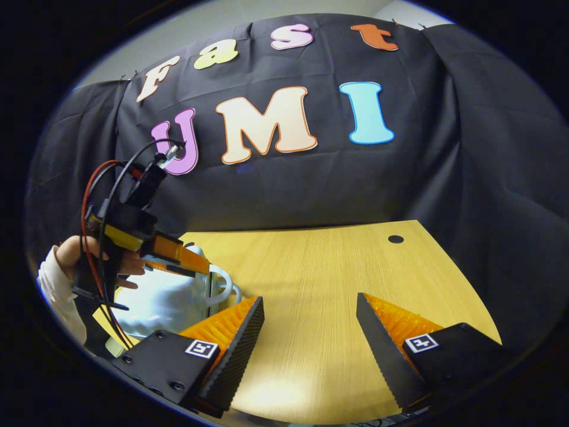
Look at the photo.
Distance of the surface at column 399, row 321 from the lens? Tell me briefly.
Looks like 83 millimetres.

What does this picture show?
A wide-angle view past two black-and-orange gripper jaws shows a wooden table, a hand holding a device with cables at the left, and colourful letters on a dark cloth backdrop.

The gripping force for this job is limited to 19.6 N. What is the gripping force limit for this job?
The gripping force limit is 19.6 N.

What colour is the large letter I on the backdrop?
Light blue

